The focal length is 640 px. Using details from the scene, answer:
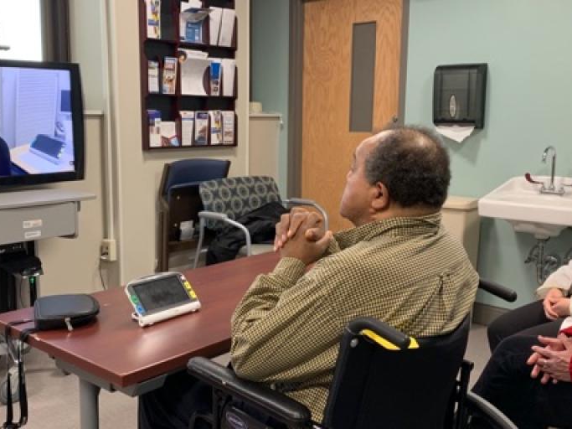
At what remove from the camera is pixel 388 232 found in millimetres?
1315

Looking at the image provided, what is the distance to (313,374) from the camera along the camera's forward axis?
1260 millimetres

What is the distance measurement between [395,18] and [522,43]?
828 mm

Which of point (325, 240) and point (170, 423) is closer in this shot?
point (325, 240)

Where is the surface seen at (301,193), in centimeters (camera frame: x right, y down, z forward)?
(11, -15, 470)

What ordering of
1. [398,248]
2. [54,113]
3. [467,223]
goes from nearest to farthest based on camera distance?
1. [398,248]
2. [54,113]
3. [467,223]

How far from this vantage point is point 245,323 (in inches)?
50.4

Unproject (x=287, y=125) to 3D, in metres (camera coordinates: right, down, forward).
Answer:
(0.01, -0.65, 4.63)

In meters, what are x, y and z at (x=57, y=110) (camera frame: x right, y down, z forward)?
(-1.10, -0.50, 3.03)

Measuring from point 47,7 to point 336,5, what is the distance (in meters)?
1.85

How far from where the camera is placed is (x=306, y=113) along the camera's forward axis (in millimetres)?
4587

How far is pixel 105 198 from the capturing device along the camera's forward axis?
3.59m

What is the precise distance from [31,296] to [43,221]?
0.35 metres

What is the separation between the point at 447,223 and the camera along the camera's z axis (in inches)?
142

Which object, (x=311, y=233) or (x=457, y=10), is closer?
(x=311, y=233)

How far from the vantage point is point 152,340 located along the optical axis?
1.44 metres

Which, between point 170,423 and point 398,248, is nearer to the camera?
point 398,248

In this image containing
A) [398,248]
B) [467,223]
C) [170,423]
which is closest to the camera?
[398,248]

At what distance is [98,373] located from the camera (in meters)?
1.30

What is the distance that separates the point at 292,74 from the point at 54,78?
1966mm

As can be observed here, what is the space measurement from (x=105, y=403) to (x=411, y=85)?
2541 millimetres

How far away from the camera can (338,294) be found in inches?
47.0

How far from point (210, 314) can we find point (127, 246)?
2.15 m
